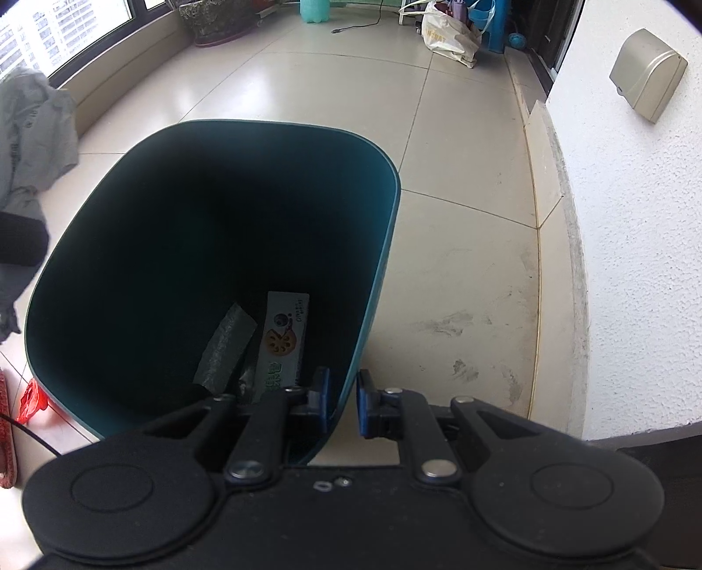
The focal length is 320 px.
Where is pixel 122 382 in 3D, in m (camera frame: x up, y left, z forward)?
(-0.065, 0.173, 0.203)

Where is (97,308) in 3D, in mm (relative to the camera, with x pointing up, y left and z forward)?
(-7, 183, 189)

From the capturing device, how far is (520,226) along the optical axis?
524 millimetres

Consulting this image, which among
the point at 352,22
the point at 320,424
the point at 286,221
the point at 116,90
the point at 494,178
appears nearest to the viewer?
the point at 320,424

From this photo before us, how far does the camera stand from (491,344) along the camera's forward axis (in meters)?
0.430

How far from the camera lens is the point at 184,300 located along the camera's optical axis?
0.956 feet

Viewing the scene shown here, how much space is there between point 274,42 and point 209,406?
1338 mm

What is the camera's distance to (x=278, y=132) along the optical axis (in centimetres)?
19.2

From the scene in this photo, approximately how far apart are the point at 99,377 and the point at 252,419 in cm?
18.3

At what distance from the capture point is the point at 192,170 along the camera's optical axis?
0.741 ft

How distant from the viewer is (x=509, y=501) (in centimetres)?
4.4

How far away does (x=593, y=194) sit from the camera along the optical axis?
1.180 ft

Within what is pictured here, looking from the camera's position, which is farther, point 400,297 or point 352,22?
point 352,22

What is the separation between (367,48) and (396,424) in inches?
46.91

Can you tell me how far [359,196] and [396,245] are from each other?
1.004 feet

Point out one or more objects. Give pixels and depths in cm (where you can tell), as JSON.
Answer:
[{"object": "printed carton", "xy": [283, 342], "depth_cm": 35.7}, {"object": "teal bin", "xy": [386, 245]}, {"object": "grey strip", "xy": [226, 344], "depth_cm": 36.4}]

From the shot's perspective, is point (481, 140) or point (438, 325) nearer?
point (438, 325)

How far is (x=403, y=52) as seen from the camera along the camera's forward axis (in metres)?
0.867
